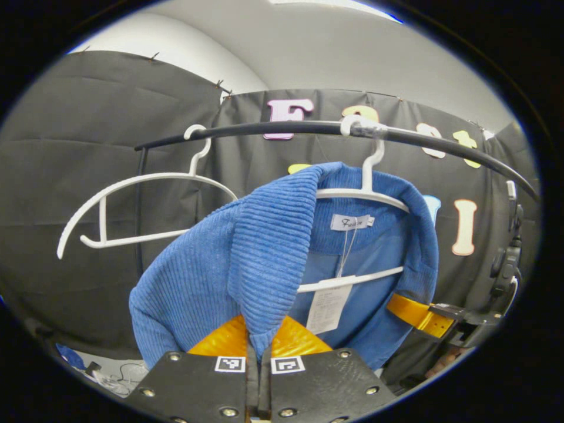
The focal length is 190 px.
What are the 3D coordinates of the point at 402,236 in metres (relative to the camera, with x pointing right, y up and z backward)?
(0.159, -0.035, -0.207)

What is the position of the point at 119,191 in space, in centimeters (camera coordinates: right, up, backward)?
(-76.5, 11.7, -64.0)

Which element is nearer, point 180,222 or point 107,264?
point 107,264

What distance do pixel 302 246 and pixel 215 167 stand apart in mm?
1150

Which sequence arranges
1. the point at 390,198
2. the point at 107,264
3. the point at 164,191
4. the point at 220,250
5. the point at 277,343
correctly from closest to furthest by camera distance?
the point at 277,343
the point at 220,250
the point at 390,198
the point at 107,264
the point at 164,191

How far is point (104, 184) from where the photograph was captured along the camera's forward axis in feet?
1.844

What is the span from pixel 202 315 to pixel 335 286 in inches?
5.46

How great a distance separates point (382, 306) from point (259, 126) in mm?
332

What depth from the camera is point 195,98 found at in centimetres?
97.3

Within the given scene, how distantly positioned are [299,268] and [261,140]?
3.587 ft

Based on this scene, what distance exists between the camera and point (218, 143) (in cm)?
111.8

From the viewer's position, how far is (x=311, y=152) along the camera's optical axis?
96.6 cm

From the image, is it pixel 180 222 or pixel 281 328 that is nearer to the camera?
pixel 281 328

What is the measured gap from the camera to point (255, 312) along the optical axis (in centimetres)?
9.5

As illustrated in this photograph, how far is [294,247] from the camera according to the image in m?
0.109

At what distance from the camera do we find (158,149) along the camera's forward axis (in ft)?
2.694

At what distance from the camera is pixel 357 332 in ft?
0.686

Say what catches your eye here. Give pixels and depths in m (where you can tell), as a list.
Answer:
- blue jacket (200, 282): 0.126 m
- white hanger (361, 191)
- black rail (247, 130): 0.232 m
